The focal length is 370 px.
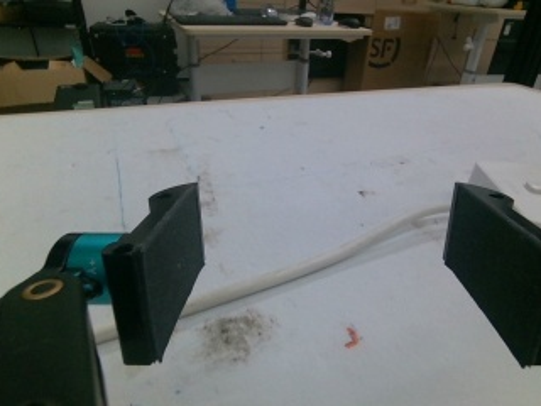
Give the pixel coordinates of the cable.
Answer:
(315, 268)

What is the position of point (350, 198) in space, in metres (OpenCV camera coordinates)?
(0.061, -0.003, 0.276)

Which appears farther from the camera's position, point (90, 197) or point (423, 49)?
point (423, 49)

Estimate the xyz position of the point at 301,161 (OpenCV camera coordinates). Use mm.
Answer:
(29, -37, 329)

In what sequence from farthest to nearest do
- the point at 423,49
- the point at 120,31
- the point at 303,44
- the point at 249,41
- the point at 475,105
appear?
the point at 423,49, the point at 120,31, the point at 249,41, the point at 303,44, the point at 475,105

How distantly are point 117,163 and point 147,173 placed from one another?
0.107 feet

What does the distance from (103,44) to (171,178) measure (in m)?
2.591

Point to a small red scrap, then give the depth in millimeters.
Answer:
(352,337), 169 millimeters

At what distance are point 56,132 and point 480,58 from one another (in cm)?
265.2

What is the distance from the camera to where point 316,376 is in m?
0.152

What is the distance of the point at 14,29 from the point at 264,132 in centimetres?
293.5

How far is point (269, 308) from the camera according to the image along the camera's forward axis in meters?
0.183

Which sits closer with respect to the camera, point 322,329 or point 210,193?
point 322,329

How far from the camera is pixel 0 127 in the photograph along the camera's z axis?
1.221 ft

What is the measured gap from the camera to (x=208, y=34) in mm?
1338

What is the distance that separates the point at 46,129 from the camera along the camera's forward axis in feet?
1.216

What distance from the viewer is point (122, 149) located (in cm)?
33.7

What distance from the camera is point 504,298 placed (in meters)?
0.080

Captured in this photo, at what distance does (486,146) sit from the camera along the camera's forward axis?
1.235 ft
